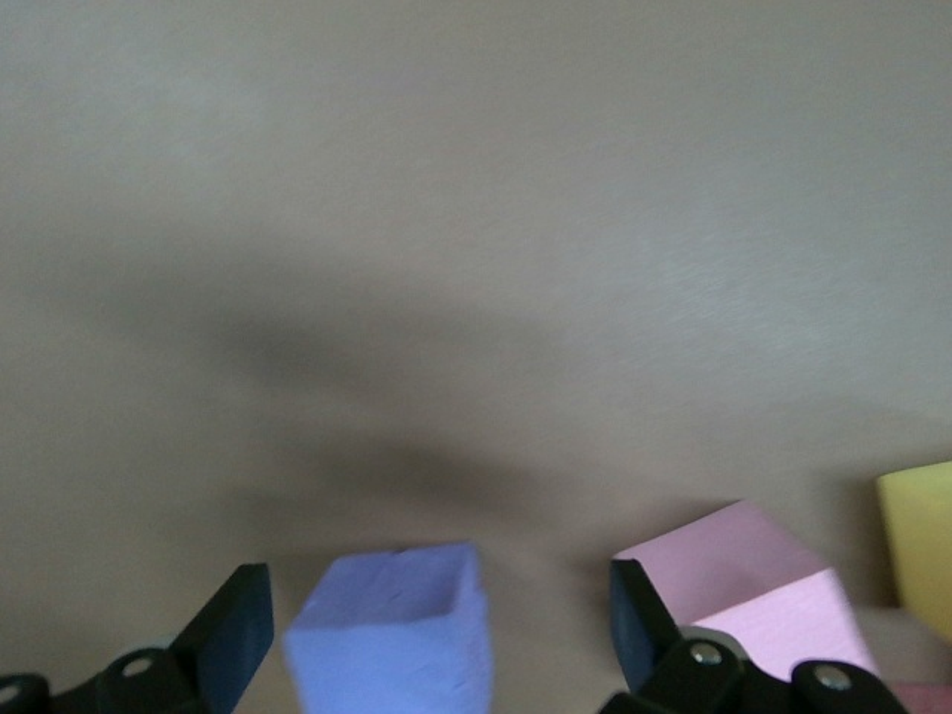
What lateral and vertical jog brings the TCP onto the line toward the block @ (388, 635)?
left by 0.7 in; down by 1.2 in

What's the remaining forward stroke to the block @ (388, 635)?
0.6 in

